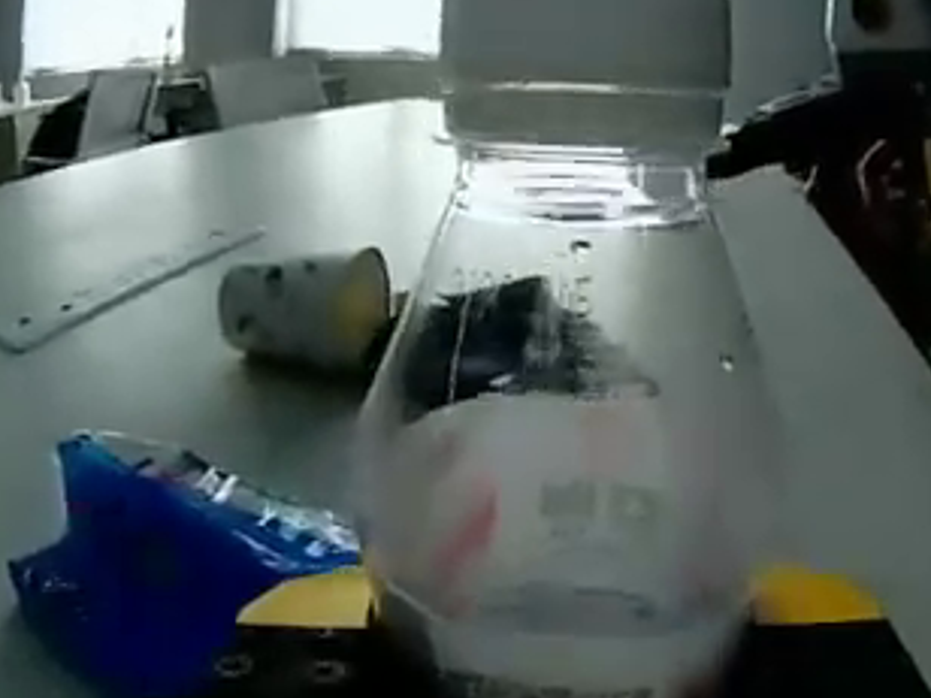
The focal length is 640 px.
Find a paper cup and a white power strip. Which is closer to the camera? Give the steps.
Paper cup: at (312, 312), depth ~ 30.1 cm
White power strip: at (58, 315), depth ~ 35.2 cm
Compare the depths: 30.1 < 35.2
Answer: paper cup
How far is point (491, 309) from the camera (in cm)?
7.0
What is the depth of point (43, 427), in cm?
24.4
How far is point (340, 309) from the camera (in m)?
0.300
